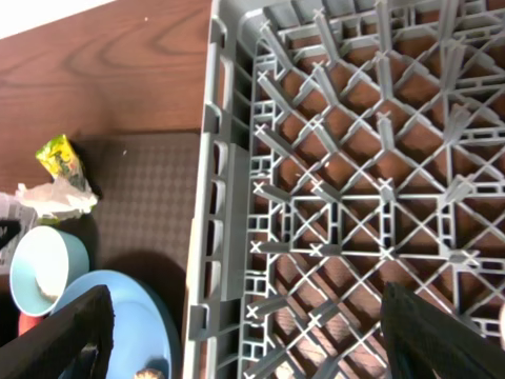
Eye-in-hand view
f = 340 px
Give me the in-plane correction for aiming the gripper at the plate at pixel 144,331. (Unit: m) Left by 0.134 metres, then down by 0.268 metres
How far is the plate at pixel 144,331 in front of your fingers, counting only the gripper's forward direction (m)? 0.239 metres
